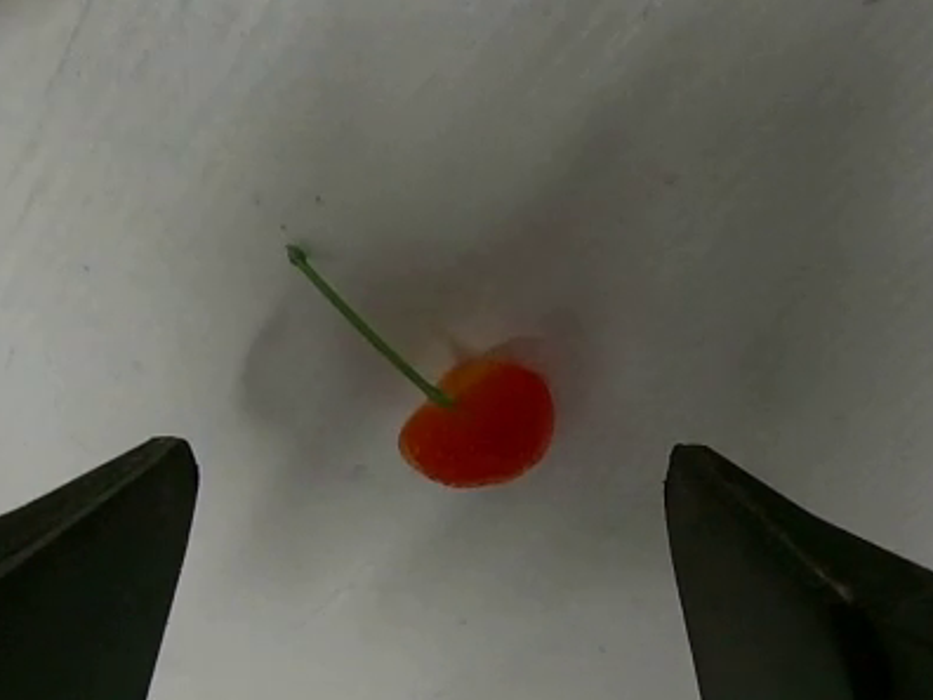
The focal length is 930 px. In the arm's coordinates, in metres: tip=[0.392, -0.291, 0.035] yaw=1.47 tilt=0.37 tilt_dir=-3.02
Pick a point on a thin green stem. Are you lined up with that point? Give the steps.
Thin green stem: at (437, 397)
Going straight down, the gripper lands at: (427, 451)
Offset right in the picture ≈ 0.001 m
Offset up in the picture ≈ 0.007 m
Picture right, in the arm's axes = (cos(yaw), sin(yaw)) = (cos(1.47), sin(1.47)) = (0.101, 0.995)
Picture up, in the arm's axes = (-sin(yaw), cos(yaw)) = (-0.995, 0.101)
Move = offset right × picture right + offset up × picture up = 0.001 × (0.101, 0.995) + 0.007 × (-0.995, 0.101) = (-0.007, 0.002) m
Goal = tip + move = (0.392, -0.291) + (-0.007, 0.002) = (0.385, -0.289) m
Length of the move = √((-0.007)² + 0.002²) = 0.007 m
Lined up (within 0.02 m)? 0.007 < 0.02, so yes
